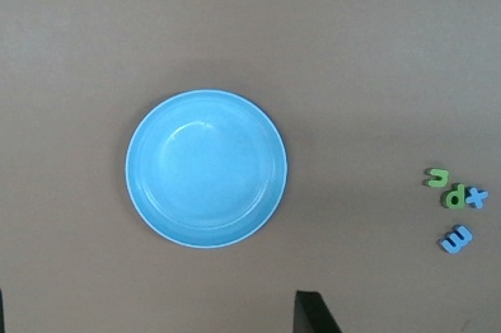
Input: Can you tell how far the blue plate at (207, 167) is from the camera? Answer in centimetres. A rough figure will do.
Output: 63 cm.
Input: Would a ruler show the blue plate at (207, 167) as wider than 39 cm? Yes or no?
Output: No.
